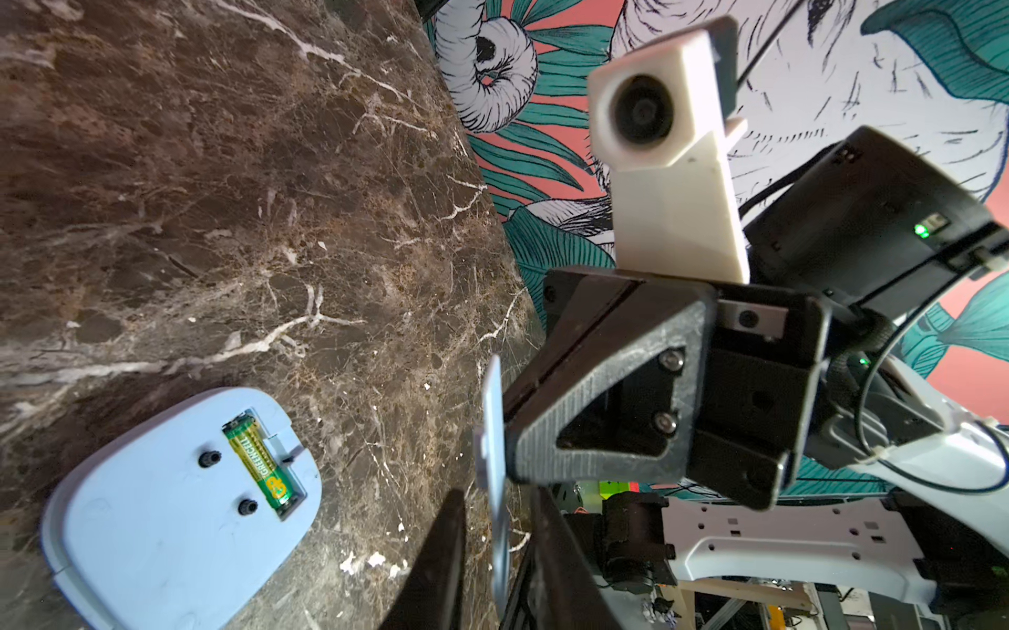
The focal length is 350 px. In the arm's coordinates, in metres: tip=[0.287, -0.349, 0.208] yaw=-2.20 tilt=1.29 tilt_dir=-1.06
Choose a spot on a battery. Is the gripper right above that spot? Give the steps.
Battery: at (262, 463)
Spot straight below the gripper: (229, 529)
Gap right in the picture ≈ 0.005 m
Gap up in the picture ≈ 0.029 m
Picture right, in the arm's axes = (cos(yaw), sin(yaw)) = (cos(-2.20), sin(-2.20)) = (-0.589, -0.808)
Picture up, in the arm's axes = (-sin(yaw), cos(yaw)) = (0.808, -0.589)
Move = gap right × picture right + gap up × picture up = 0.005 × (-0.589, -0.808) + 0.029 × (0.808, -0.589) = (0.020, -0.021) m
New position = tip + move = (0.287, -0.349) + (0.020, -0.021) = (0.307, -0.370) m
Distance to move = √(0.020² + (-0.021)²) = 0.029 m
Lined up (within 0.02 m)? 0.029 ≥ 0.02, so no
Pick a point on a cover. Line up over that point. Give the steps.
Cover: at (495, 436)
Spot straight below the gripper: (229, 529)
Gap right in the picture ≈ -0.018 m, after correcting for the viewing angle (in raw pixels, the point is right of the landing spot)
Gap up in the picture ≈ 0.011 m
Picture right, in the arm's axes = (cos(yaw), sin(yaw)) = (cos(-2.20), sin(-2.20)) = (-0.589, -0.808)
Picture up, in the arm's axes = (-sin(yaw), cos(yaw)) = (0.808, -0.589)
Move = gap right × picture right + gap up × picture up = -0.018 × (-0.589, -0.808) + 0.011 × (0.808, -0.589) = (0.019, 0.008) m
New position = tip + move = (0.287, -0.349) + (0.019, 0.008) = (0.306, -0.341) m
Distance to move = √(0.019² + 0.008²) = 0.021 m
Already lined up (within 0.02 m)? 0.021 ≥ 0.02, so no
